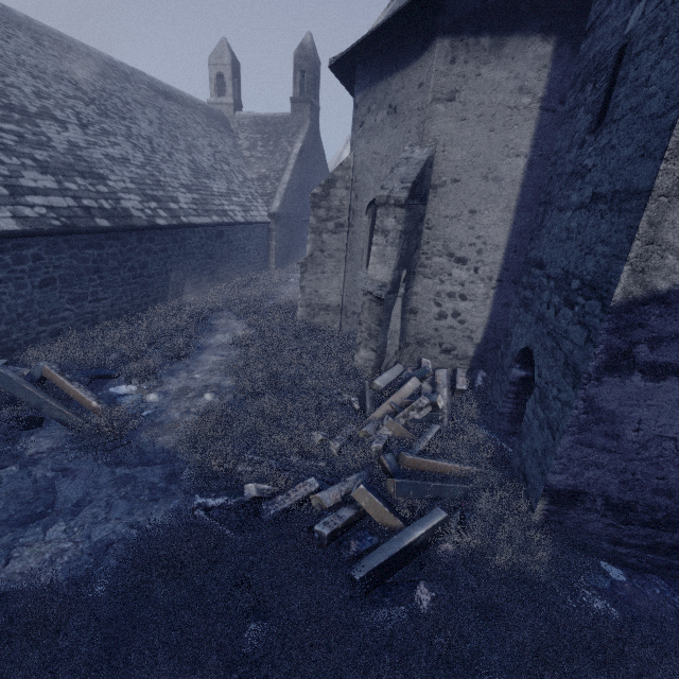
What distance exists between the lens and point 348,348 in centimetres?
955

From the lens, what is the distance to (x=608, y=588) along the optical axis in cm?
384

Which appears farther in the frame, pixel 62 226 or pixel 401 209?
pixel 62 226

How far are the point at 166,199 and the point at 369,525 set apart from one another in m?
11.9

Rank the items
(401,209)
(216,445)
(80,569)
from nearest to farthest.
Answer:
(80,569) → (216,445) → (401,209)

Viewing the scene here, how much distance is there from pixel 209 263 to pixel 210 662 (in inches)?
502

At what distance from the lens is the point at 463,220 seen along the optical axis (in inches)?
282

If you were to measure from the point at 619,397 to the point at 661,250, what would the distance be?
1.48 m

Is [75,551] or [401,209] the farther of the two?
[401,209]

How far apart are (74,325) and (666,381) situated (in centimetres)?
1116

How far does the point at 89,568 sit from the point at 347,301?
8371mm

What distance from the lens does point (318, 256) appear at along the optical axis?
10.1 m

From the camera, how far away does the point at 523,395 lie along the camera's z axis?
240 inches

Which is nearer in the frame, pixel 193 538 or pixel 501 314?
pixel 193 538

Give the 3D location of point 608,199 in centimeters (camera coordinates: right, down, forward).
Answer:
(290, -151, 366)

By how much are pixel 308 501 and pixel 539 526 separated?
9.27 feet

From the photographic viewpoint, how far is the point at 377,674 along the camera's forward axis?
2707 millimetres

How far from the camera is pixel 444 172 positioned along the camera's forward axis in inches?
274

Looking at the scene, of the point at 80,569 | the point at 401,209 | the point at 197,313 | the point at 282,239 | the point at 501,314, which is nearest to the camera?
the point at 80,569

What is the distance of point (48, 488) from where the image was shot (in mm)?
4508

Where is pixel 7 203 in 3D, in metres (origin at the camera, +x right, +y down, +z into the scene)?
(-6.87, -2.82, 7.03)

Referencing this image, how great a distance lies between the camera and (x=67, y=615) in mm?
3154

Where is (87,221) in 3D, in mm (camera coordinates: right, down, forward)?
(-6175, -2899, 8320)
